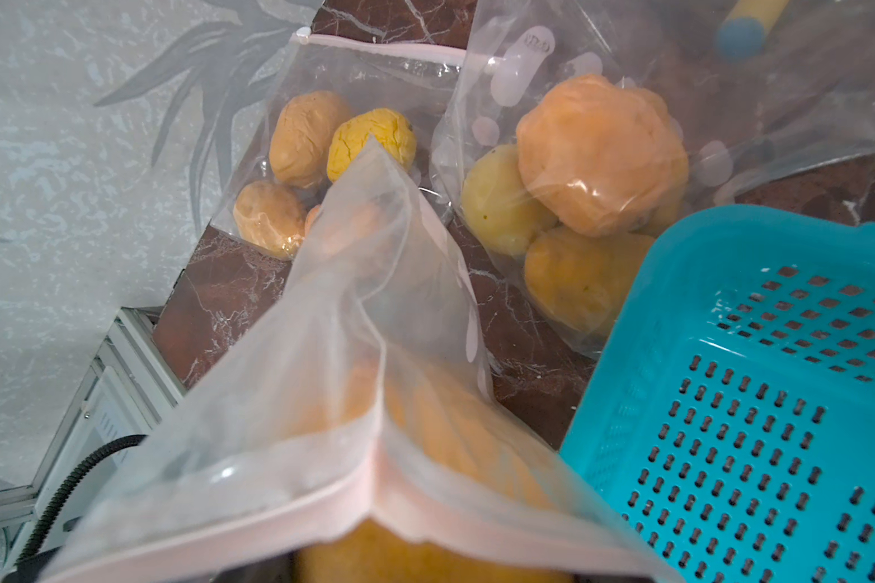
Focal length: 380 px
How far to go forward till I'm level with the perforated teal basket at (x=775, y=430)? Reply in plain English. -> Measured along the approach axis, the fingertips are short of the perforated teal basket at (x=775, y=430) by 10.8 cm.
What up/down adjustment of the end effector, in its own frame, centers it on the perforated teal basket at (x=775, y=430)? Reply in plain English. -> The TCP, moving up or down in gripper coordinates to center on the perforated teal basket at (x=775, y=430), needs to go 6.7 cm down.
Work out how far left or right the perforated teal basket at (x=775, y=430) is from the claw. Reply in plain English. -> Laterally, the perforated teal basket at (x=775, y=430) lies away from the gripper tips by 20.1 cm to the right.
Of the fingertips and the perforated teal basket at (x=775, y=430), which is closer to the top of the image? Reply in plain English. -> The perforated teal basket at (x=775, y=430) is nearer the top of the image than the fingertips.
